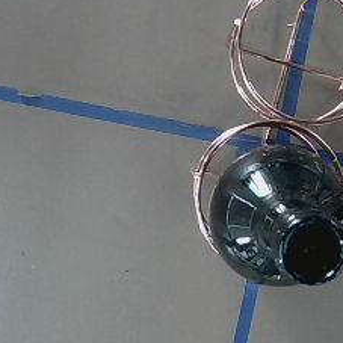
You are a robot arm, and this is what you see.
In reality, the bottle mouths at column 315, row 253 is 24 mm wide.
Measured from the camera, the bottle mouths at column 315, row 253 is 255 mm away.
